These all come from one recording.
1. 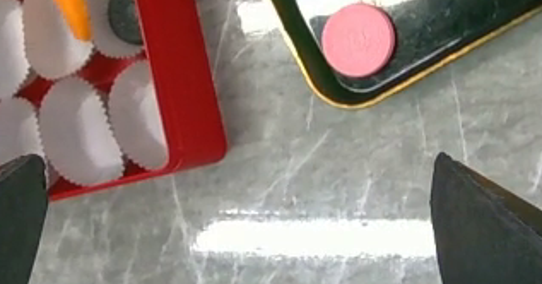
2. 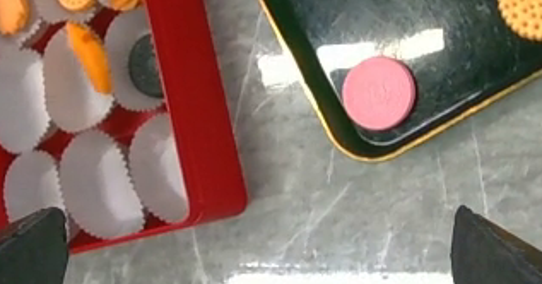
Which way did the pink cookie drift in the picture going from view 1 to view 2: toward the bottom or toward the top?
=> Toward the bottom
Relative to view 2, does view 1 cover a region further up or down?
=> Down
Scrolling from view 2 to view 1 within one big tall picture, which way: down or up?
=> Down
